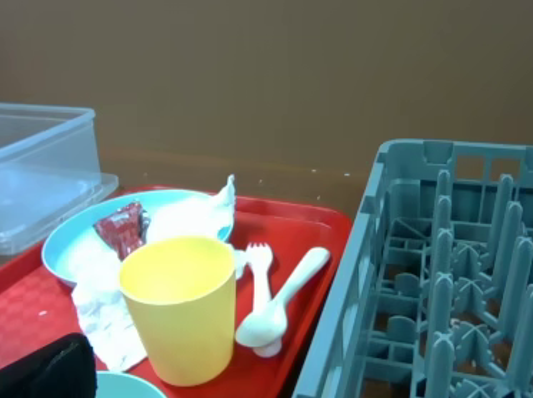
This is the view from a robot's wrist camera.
Q: Distance from the jaw tips to the spoon at pixel (260,330) along the approach axis (centimeters)?
A: roughly 19.2 centimetres
Q: From the wrist camera view, is the spoon at pixel (260,330) on the gripper's left side?
A: yes
